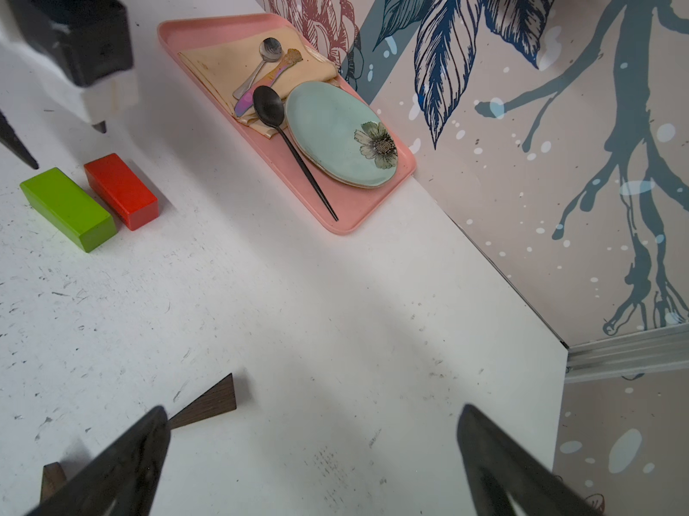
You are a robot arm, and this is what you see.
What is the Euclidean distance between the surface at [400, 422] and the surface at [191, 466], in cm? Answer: It's about 20.7 cm.
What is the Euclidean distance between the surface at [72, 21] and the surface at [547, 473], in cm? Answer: It's about 21.2 cm.
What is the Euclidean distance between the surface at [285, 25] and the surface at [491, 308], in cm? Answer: It's about 58.8 cm.
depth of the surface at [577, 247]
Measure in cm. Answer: Its depth is about 49.5 cm.
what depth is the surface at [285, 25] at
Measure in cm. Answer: About 52.6 cm from the camera.
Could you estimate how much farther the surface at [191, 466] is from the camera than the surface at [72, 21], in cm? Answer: My estimate is 10.7 cm.
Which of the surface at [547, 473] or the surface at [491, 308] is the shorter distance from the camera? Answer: The surface at [547, 473] is closer to the camera.
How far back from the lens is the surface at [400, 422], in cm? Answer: Close to 32.0 cm.
